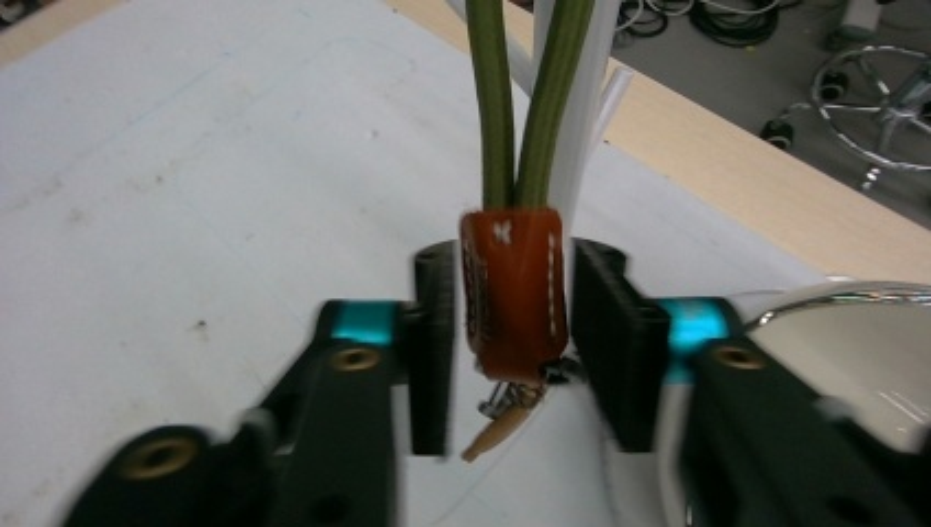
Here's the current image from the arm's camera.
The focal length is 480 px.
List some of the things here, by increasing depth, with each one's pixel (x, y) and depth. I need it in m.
office chair base: [864, 113], 0.935 m
black cable: [734, 29], 1.166 m

